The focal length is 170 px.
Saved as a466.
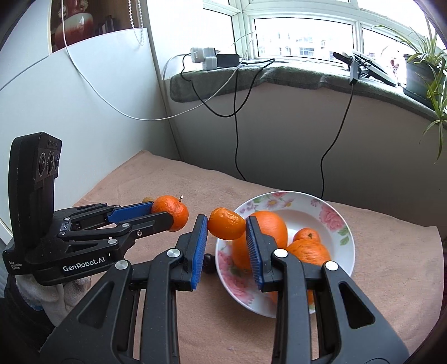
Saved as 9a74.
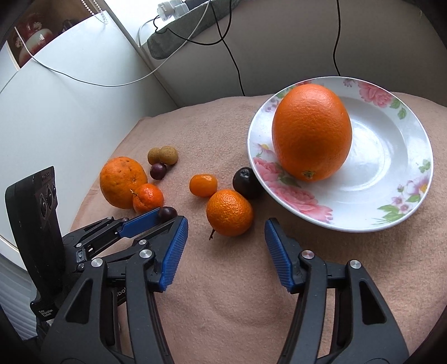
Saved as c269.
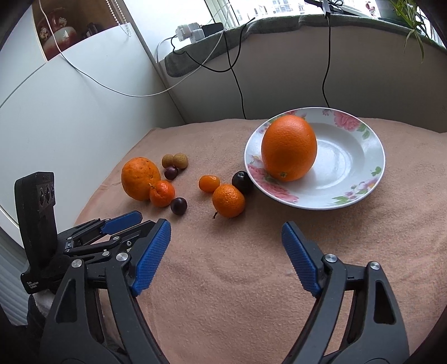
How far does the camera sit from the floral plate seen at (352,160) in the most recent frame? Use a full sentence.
The distance between the camera and the floral plate seen at (352,160) in the most recent frame comes out to 16.9 cm.
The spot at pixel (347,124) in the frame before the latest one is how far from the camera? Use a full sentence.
Along the camera's viewing axis, the spot at pixel (347,124) in the frame before the latest one is 8.9 cm out.
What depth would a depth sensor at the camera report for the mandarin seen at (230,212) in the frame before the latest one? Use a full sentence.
The mandarin seen at (230,212) in the frame before the latest one has a depth from the camera of 11.8 cm.
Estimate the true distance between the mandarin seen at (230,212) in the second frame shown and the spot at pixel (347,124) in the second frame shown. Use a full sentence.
The direct distance between the mandarin seen at (230,212) in the second frame shown and the spot at pixel (347,124) in the second frame shown works out to 10.3 cm.
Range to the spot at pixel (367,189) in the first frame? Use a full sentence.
The distance between the camera and the spot at pixel (367,189) in the first frame comes out to 32.4 cm.
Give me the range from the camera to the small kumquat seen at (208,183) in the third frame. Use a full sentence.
The estimated depth of the small kumquat seen at (208,183) in the third frame from the camera is 22.3 cm.
